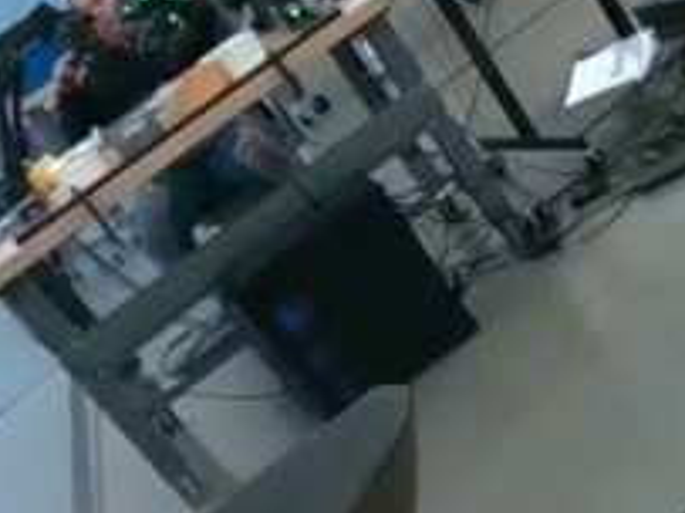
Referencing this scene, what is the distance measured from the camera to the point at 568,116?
11.260 ft

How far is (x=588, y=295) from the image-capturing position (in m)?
2.69

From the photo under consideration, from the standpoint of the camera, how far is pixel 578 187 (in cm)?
314.3

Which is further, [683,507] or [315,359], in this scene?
[315,359]

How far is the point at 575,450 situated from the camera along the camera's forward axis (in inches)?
87.00

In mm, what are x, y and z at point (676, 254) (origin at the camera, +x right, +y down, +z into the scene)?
(814, -4, 2581)

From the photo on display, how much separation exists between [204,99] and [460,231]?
0.89 meters

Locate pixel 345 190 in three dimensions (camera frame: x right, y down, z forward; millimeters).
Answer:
(17, -168, 2805)

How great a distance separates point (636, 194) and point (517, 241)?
0.36 m

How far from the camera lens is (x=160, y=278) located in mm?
2930

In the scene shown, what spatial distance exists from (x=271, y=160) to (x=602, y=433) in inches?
49.05

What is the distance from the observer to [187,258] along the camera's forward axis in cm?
291.2

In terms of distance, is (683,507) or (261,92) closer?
(683,507)

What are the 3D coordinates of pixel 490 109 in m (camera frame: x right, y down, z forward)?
(0.508, -0.495, 3.657)

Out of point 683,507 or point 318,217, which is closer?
point 683,507

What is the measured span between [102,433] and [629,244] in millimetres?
1979

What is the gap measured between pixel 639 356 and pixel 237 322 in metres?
1.05

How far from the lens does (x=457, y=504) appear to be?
2315 millimetres

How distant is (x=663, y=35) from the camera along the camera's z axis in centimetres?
341.3

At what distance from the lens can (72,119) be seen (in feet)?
10.34

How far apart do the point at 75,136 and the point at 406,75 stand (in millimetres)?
939
